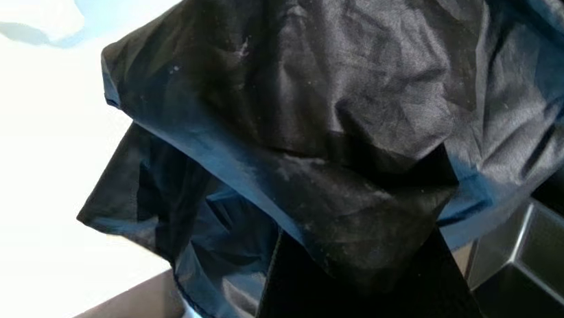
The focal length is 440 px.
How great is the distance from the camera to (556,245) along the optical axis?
70.5 cm

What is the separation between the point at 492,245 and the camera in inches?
28.64

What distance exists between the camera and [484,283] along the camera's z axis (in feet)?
2.569

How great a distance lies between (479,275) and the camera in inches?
29.88

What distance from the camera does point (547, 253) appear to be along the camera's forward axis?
0.724m
